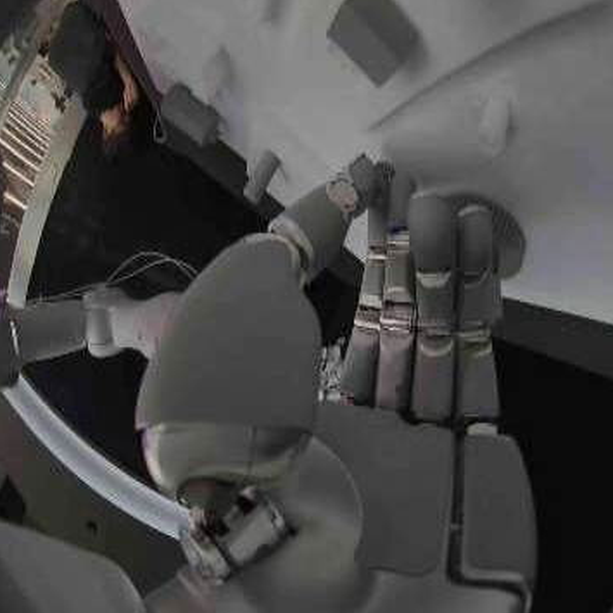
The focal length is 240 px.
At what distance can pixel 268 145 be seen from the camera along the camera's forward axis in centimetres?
16.8

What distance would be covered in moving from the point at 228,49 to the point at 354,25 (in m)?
0.11

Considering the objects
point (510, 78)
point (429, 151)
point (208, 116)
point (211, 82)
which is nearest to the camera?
point (510, 78)

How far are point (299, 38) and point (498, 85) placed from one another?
0.08 m

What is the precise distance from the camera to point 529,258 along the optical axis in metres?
0.10

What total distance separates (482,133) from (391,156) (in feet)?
0.22

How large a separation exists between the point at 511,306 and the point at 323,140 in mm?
189

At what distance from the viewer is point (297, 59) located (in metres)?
0.09

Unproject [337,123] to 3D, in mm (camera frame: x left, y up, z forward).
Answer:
(-16, 81, 113)

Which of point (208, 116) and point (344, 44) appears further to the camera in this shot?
point (208, 116)

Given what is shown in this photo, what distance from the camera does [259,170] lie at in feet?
0.56

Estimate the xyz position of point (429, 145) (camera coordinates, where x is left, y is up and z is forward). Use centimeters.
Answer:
(-5.6, 5.8, 8.8)

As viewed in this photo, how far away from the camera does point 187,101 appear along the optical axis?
17.2 cm

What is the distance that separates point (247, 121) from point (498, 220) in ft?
0.64

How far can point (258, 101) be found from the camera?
0.14 m

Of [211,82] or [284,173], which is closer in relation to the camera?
[211,82]

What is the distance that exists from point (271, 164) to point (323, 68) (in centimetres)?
9.5

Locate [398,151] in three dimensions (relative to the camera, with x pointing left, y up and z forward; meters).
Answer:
(-0.047, 0.064, 0.104)

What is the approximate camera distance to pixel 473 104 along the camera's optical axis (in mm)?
56

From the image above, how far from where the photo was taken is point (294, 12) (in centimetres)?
6.5

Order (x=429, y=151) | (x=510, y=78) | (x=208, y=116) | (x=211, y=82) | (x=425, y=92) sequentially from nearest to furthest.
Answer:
(x=510, y=78) < (x=425, y=92) < (x=429, y=151) < (x=211, y=82) < (x=208, y=116)

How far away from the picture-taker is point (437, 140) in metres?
0.08

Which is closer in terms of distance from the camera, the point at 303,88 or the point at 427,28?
the point at 427,28
